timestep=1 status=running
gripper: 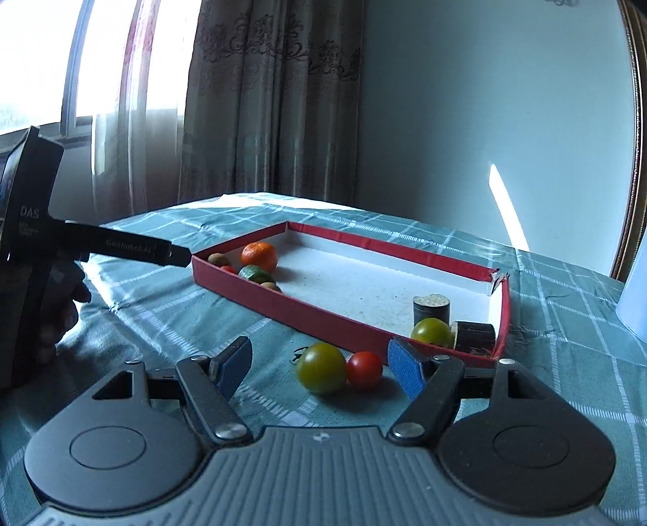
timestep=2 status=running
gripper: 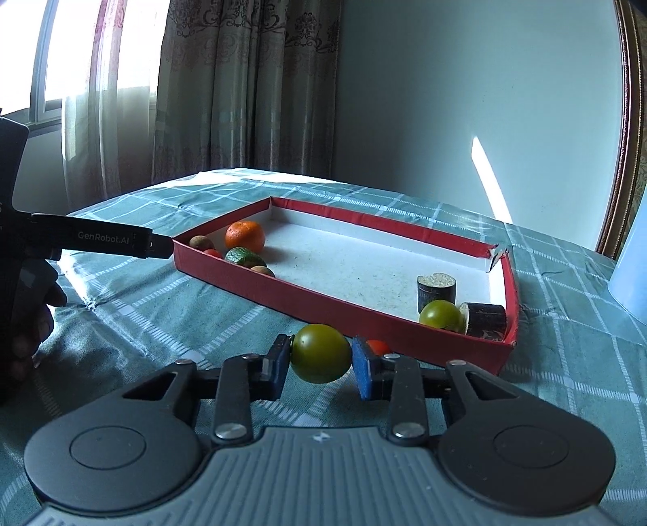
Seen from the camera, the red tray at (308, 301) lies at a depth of 22 cm.
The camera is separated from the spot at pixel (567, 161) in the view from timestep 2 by 71 cm.
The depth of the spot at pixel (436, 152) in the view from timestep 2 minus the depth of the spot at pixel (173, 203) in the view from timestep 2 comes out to 58 cm.
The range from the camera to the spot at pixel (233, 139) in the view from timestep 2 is 96 cm.
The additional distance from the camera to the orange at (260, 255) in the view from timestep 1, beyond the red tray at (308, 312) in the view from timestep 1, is 10 cm.
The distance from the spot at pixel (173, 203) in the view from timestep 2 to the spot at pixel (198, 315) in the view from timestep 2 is 34 cm.
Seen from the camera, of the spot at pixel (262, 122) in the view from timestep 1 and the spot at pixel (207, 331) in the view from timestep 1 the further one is the spot at pixel (262, 122) in the view from timestep 1.
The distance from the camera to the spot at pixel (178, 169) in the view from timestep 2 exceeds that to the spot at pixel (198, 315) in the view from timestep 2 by 74 cm.
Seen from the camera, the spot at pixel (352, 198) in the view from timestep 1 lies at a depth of 148 cm.
